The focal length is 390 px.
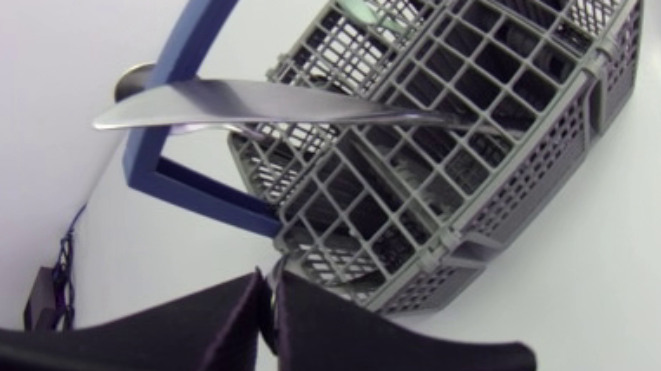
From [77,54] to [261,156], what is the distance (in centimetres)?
49.9

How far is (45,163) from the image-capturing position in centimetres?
60.3

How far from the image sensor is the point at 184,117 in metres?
0.11

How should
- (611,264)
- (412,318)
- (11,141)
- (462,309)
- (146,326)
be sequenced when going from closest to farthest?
(146,326) → (611,264) → (462,309) → (412,318) → (11,141)

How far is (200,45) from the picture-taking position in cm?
11.5

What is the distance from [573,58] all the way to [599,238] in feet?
0.44

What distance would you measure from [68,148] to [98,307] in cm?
30.3

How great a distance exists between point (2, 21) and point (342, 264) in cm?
60.1

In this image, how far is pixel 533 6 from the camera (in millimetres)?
143

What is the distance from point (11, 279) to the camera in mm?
740

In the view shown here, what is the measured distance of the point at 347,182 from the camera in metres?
0.19

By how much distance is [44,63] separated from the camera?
19.02 inches

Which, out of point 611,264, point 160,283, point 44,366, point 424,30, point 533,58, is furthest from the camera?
point 160,283

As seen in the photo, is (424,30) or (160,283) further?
(160,283)

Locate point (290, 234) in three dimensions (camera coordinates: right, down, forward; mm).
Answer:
(-20, 25, 195)

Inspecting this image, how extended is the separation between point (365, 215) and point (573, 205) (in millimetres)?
147

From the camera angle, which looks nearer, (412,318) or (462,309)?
(462,309)

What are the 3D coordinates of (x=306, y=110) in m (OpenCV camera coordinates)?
(-0.008, -0.025, 0.126)

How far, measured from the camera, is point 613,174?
0.672 ft

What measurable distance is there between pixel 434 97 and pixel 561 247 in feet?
0.44

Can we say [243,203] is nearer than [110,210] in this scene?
Yes

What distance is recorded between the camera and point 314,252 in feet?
0.61

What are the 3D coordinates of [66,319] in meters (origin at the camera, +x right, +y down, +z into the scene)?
(-0.542, 0.290, 0.655)
